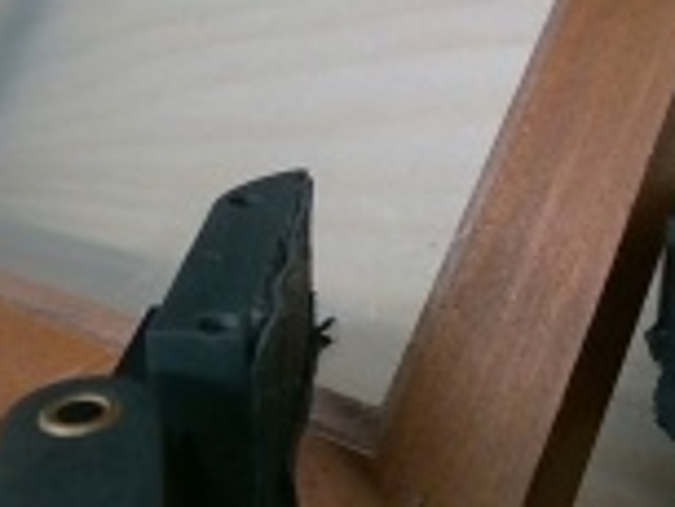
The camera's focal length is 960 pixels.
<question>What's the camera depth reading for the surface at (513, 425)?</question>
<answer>About 77 mm.</answer>
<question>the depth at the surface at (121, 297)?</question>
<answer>About 211 mm.</answer>
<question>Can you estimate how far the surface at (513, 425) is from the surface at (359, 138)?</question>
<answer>About 112 mm.</answer>
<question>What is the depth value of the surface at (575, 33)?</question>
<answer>About 91 mm.</answer>
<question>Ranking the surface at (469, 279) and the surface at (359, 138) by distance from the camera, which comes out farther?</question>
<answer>The surface at (359, 138).</answer>
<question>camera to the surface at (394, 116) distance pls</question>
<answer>About 178 mm.</answer>
